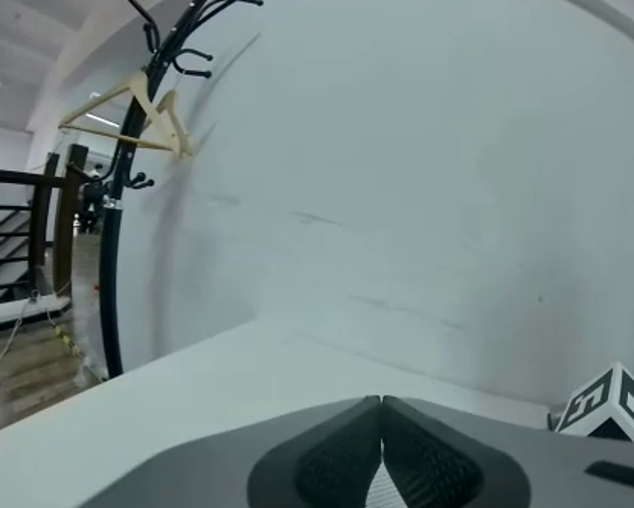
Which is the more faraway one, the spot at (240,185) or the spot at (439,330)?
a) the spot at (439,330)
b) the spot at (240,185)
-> b)
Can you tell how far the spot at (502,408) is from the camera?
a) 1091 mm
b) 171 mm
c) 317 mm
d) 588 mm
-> c)
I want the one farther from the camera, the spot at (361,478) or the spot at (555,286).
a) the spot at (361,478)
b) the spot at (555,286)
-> b)
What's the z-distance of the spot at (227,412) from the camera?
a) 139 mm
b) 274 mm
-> b)
